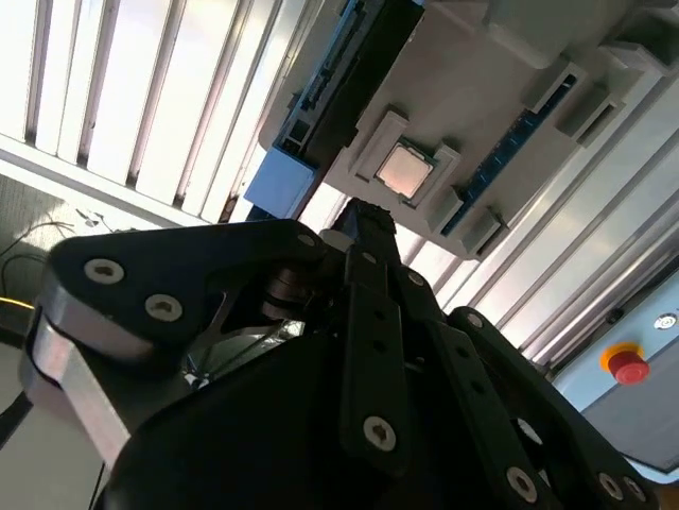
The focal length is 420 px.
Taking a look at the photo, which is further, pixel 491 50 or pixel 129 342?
pixel 491 50

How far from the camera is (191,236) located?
0.092 meters

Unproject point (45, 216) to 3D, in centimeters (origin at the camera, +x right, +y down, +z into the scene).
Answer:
(-92.6, -11.6, 131.9)

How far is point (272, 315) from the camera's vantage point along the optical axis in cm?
10.8

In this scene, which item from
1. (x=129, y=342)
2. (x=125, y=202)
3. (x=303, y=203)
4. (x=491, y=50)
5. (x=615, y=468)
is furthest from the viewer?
(x=125, y=202)

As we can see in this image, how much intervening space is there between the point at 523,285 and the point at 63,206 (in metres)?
1.386

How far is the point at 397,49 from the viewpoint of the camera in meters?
0.147

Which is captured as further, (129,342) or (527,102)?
(527,102)

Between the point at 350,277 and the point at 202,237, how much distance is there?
3.7 centimetres

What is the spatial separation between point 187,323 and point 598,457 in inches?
3.48

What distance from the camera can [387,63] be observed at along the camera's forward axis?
149mm

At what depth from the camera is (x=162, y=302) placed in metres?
0.074

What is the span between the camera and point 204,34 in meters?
0.285

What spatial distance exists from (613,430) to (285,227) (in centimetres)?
49.0

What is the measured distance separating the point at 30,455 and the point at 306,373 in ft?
4.201

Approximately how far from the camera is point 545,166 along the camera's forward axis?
1.049ft

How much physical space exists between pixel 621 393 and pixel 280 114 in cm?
41.4

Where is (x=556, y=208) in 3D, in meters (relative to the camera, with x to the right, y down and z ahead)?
(0.181, -0.036, 0.345)

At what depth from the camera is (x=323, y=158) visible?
0.550ft

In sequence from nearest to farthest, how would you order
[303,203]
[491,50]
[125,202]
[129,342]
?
[129,342], [303,203], [491,50], [125,202]

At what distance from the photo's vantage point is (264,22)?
28.1 centimetres

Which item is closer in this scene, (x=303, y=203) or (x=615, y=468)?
(x=615, y=468)

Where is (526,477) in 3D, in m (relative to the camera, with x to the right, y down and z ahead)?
(0.031, 0.037, 0.069)
